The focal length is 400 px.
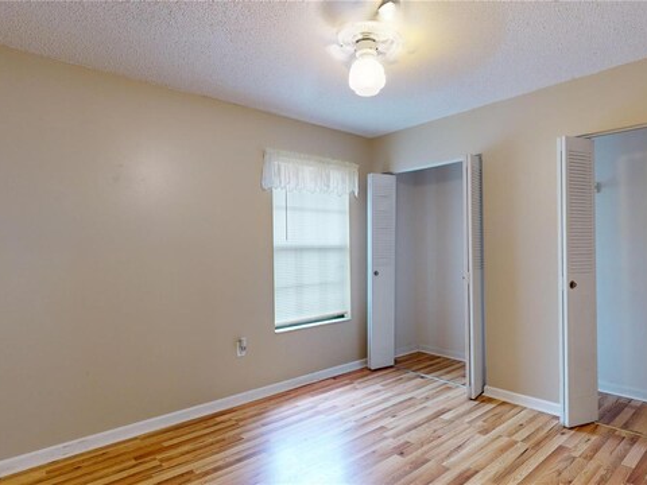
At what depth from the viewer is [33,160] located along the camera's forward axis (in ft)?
8.04

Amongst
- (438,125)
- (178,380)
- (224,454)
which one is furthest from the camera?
(438,125)

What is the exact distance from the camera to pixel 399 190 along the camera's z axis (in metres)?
4.62

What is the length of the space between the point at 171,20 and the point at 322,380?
119 inches

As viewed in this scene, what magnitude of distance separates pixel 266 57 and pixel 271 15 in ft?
1.51

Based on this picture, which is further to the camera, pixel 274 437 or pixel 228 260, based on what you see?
pixel 228 260

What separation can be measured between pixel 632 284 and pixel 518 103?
1731 mm

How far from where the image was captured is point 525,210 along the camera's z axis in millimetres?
3066

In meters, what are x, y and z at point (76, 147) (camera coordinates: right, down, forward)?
(-1.53, -0.59, 2.58)

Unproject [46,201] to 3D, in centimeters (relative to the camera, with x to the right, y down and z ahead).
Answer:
(-165, -24, 249)

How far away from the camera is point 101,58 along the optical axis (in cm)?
251

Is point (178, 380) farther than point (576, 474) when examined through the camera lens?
Yes

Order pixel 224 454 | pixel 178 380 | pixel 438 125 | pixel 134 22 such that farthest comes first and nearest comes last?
pixel 438 125, pixel 178 380, pixel 224 454, pixel 134 22

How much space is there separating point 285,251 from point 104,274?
142 centimetres

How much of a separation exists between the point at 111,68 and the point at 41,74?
38 cm

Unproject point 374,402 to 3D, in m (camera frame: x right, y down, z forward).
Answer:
(0.41, 1.28, 3.22)

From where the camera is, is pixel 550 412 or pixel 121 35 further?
pixel 550 412

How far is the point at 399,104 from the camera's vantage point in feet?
10.7

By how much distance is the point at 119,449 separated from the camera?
259 cm

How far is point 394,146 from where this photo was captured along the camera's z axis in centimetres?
410

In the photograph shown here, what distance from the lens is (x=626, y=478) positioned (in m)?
2.08

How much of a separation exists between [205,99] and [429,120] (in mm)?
1973

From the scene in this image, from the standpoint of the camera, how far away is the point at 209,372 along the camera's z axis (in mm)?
3114
